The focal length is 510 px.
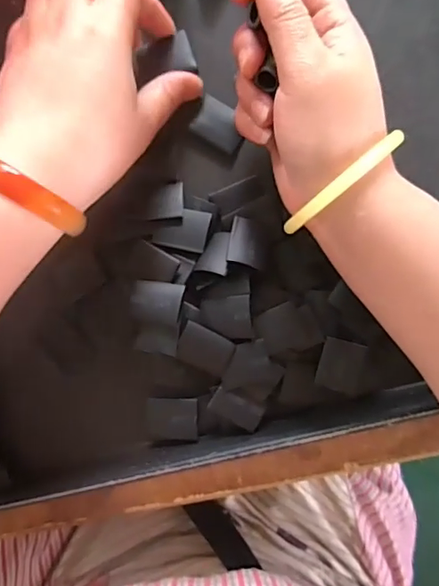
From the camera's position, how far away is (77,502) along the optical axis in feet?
1.154

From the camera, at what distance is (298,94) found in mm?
227

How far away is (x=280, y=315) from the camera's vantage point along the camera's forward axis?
0.999 feet

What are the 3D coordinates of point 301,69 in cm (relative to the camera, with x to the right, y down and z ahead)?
(3.6, -9.7, 22.7)

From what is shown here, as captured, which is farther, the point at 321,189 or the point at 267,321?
the point at 267,321

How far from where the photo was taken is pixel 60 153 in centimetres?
24.3

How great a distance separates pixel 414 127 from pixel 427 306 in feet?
0.429

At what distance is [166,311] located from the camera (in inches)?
11.53

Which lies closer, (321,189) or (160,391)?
(321,189)

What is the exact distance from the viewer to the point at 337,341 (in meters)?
0.305

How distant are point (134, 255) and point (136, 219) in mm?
21

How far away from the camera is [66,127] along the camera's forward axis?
0.243m

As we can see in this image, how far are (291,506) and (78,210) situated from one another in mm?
297

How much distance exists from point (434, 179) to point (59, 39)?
21.8 cm

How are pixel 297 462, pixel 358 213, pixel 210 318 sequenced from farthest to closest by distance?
pixel 297 462 > pixel 210 318 > pixel 358 213

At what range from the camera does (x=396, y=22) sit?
300 mm

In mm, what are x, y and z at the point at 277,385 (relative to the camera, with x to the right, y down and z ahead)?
(35, 57, 306)

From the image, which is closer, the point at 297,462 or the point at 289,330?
the point at 289,330

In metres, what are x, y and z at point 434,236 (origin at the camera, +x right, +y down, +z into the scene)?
(0.098, -0.025, 0.230)

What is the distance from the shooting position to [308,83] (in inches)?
8.87

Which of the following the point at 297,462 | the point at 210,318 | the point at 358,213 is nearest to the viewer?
the point at 358,213

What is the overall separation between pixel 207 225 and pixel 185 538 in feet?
0.833

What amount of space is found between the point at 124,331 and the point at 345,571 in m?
0.286
